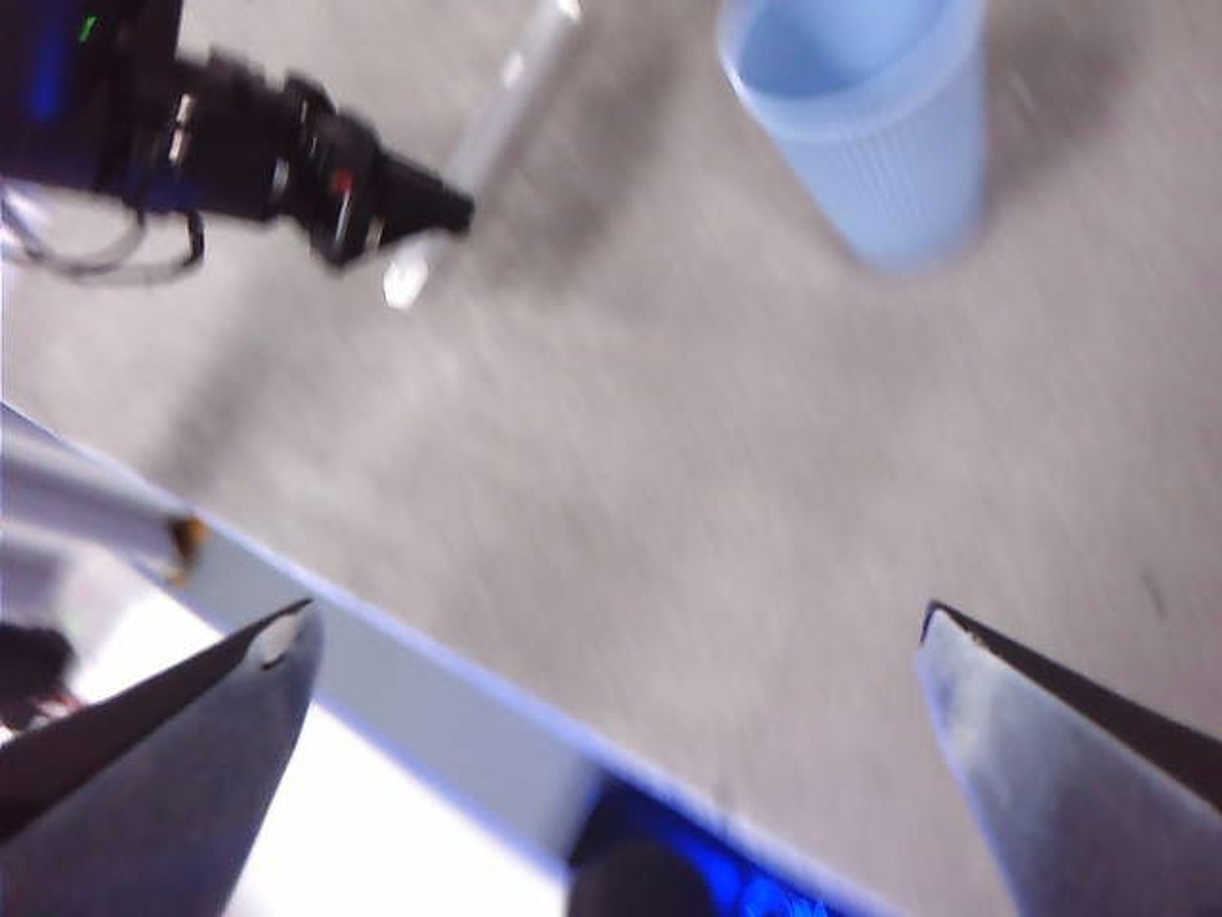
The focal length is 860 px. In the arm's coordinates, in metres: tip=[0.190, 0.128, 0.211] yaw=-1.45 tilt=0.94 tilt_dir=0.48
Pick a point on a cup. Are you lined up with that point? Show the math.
Cup: pixel (871, 121)
Going straight down, the gripper lands at: (876, 783)
Error right in the picture ~ 0.043 m
Error up in the picture ~ 0.171 m
Picture right, in the arm's axes = (cos(yaw), sin(yaw)) = (cos(-1.45), sin(-1.45)) = (0.121, -0.993)
Picture up, in the arm's axes = (-sin(yaw), cos(yaw)) = (0.993, 0.121)
Move = error right * picture right + error up * picture up = 0.043 * (0.121, -0.993) + 0.171 * (0.993, 0.121) = (0.175, -0.022) m
Target = tip + move = (0.190, 0.128) + (0.175, -0.022) = (0.365, 0.106) m
Length of the move = sqrt(0.175**2 + (-0.022)**2) = 0.176 m
Lined up (within 0.02 m)? 0.176 >= 0.02, so no
